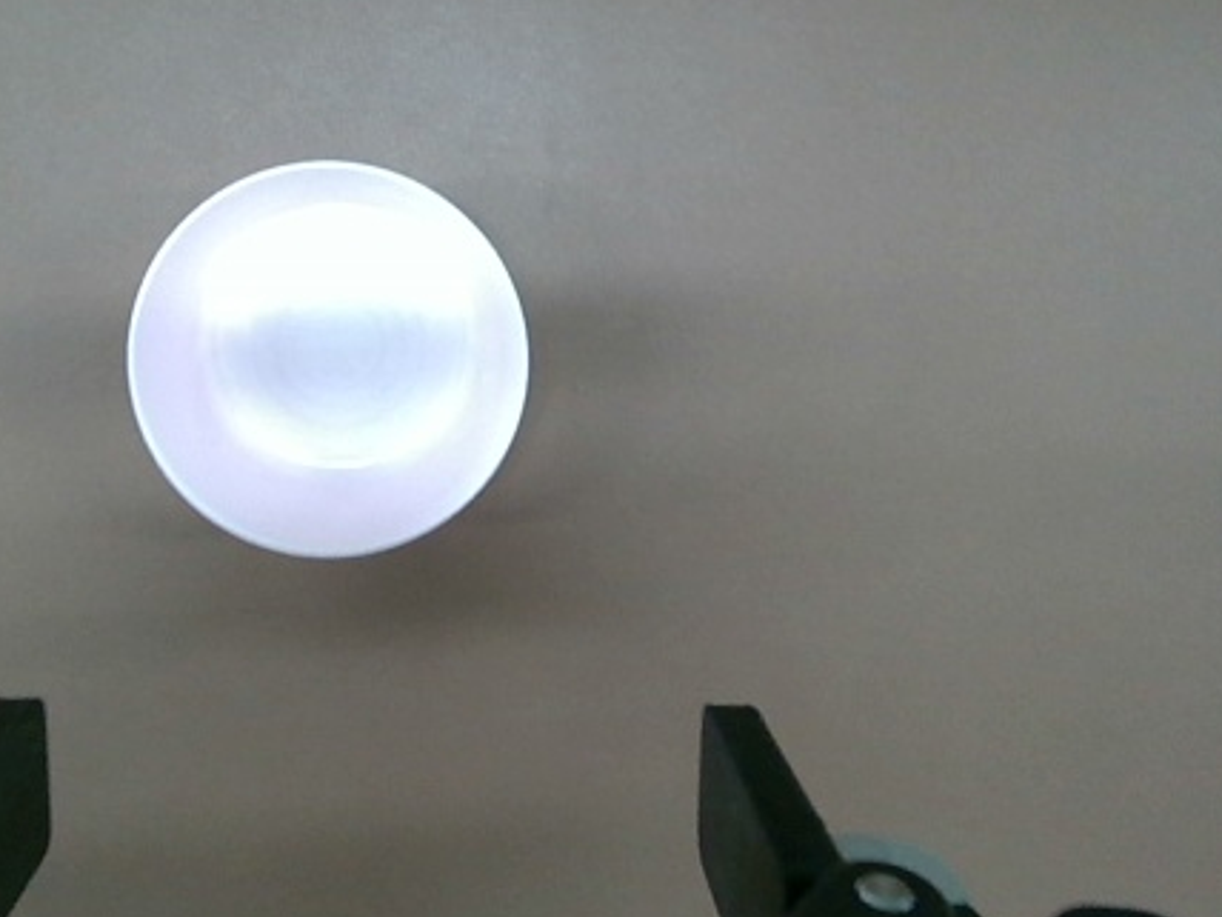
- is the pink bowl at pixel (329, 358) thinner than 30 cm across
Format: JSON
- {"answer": true}
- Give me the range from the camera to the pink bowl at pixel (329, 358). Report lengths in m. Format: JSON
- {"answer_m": 0.373}
